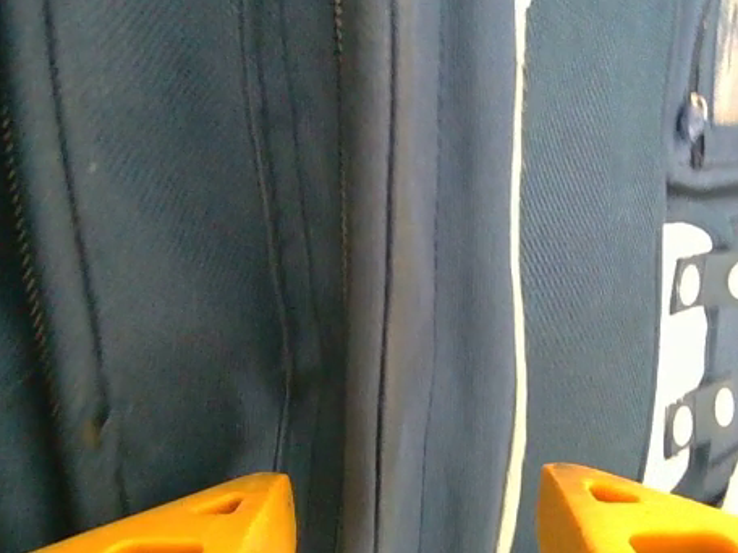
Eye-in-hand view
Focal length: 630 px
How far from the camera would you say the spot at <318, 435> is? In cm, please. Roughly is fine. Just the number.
10

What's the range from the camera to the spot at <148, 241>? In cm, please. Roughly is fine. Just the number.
9

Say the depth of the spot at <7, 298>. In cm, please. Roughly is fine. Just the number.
8

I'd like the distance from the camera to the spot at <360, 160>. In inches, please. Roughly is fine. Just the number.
3

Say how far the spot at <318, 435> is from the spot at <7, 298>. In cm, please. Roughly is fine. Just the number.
5

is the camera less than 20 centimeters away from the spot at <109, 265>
Yes

